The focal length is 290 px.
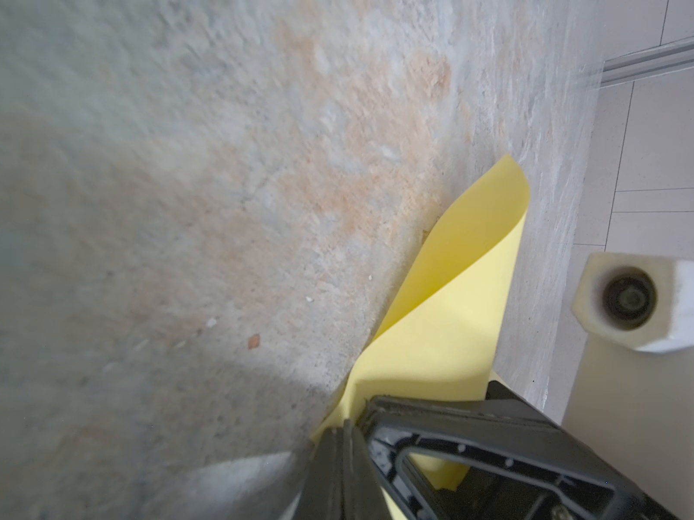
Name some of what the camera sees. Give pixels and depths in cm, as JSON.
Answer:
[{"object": "paper", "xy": [448, 314], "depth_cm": 10.3}]

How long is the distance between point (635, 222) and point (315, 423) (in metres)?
0.69

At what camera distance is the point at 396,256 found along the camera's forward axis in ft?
0.34

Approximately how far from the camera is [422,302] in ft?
0.33

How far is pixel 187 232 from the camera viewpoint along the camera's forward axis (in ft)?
0.18

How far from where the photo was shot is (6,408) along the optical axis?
0.04m

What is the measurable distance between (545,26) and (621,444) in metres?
0.26

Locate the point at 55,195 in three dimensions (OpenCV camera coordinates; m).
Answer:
(-0.042, -0.009, 0.042)

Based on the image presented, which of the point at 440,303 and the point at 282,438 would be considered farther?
the point at 440,303

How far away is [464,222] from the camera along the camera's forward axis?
0.12 metres

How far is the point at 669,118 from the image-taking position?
1.687 ft

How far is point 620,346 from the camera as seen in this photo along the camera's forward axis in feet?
0.34

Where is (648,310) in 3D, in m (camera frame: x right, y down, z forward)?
(0.095, 0.015, 0.091)

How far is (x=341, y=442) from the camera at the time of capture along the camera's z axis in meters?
0.08

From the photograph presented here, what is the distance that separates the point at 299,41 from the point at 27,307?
0.229ft

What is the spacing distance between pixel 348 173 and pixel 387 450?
0.259ft

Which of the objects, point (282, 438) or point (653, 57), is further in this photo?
point (653, 57)
